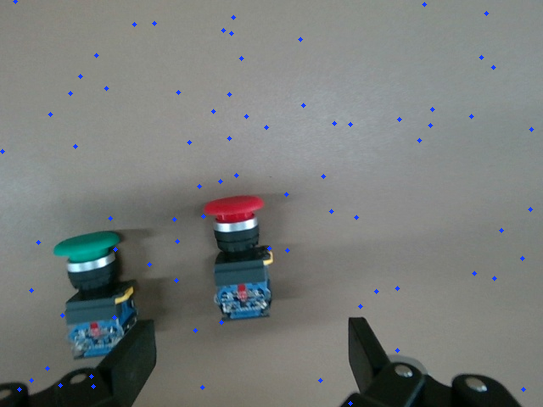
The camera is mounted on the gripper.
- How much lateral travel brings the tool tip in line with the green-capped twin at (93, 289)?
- left by 10.9 centimetres
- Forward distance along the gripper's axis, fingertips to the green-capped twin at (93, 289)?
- about 5.5 centimetres
